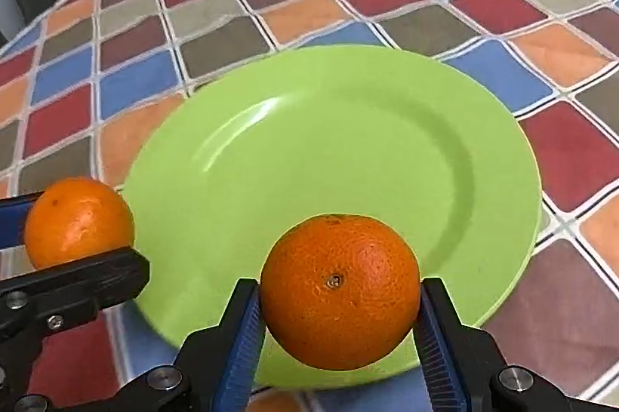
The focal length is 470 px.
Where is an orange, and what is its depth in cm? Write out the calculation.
Pixel: (338, 280)
Endpoints: (260, 292), (419, 292)
Apparent size = 419 − 260 = 159 px
True size ≈ 3.9 cm
Depth = focal length × true size ÷ apparent size = 470 × 3.9 ÷ 159 = 11.5 cm
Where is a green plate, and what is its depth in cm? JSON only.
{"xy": [384, 133], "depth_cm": 26.9}
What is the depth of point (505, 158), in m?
0.231
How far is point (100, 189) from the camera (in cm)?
14.1
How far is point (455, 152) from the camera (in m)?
0.248
